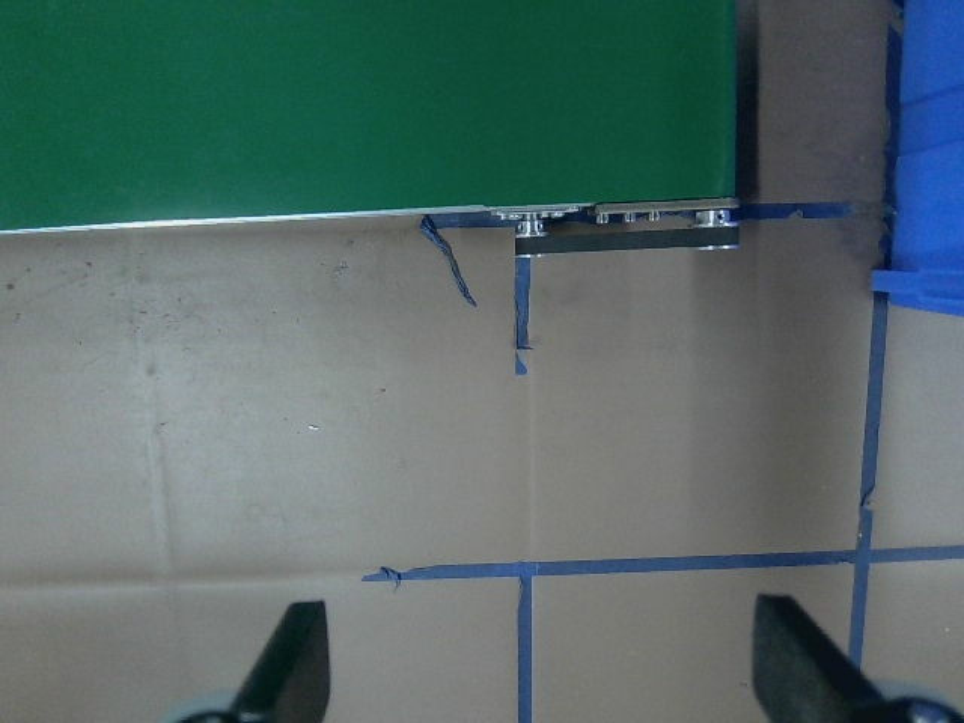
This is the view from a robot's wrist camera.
(1) To aim straight at the blue bin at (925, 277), how far up or down in the gripper's frame should the gripper travel (inches)?
Solution: That's 3.1 inches up, gripper frame.
(2) How much farther forward along the tool axis is the blue bin than the fingertips (inches)?
Solution: Roughly 10.1 inches ahead of the tips.
(3) Is the blue bin on the gripper's right or left side?
Solution: I'd say right.
